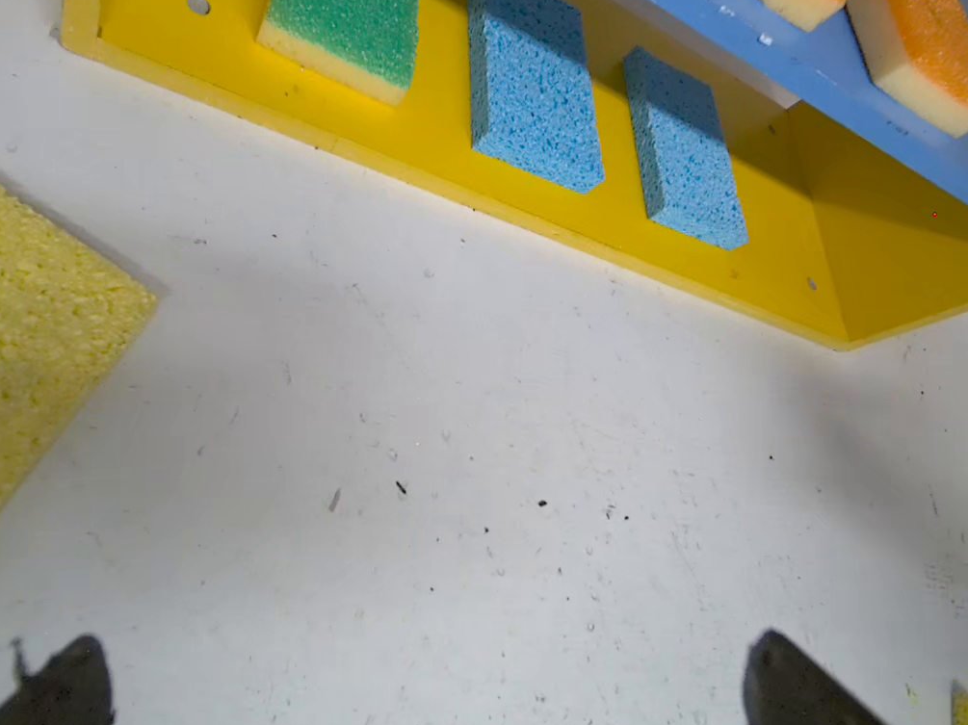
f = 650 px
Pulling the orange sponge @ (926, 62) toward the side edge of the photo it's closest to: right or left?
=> Right.
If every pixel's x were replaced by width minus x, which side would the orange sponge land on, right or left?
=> Left.
